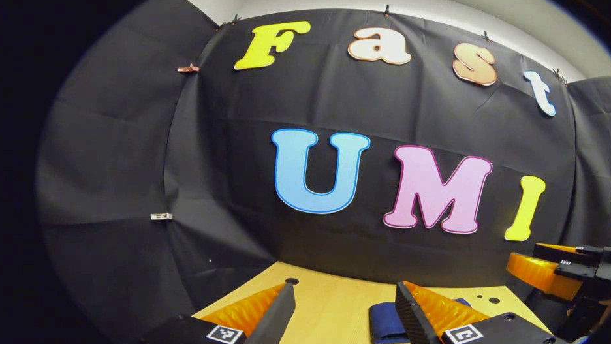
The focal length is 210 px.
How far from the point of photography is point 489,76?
1.584 ft

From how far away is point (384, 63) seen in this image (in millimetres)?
608

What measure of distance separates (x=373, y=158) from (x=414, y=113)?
0.23 m

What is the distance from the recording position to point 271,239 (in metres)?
0.84

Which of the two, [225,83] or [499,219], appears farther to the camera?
[225,83]

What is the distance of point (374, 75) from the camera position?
623 mm

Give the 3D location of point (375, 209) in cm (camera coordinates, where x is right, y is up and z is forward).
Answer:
(23.8, -14.7, 67.3)

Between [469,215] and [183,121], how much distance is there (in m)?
1.25

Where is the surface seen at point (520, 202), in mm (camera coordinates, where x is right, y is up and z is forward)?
(820, -110, 475)

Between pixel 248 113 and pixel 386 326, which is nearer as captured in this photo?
pixel 386 326

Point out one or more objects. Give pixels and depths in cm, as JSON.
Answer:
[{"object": "jeans", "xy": [385, 325], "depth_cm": 43.7}, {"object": "black cloth wall", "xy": [321, 232], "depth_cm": 75.2}]

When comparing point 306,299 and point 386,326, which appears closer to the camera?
point 386,326

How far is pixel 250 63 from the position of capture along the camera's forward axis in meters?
0.76

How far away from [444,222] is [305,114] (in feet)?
2.16

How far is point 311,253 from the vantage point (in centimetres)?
78.6

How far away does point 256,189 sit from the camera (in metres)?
0.82

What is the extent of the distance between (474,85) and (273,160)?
0.82 metres

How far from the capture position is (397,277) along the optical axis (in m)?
0.68
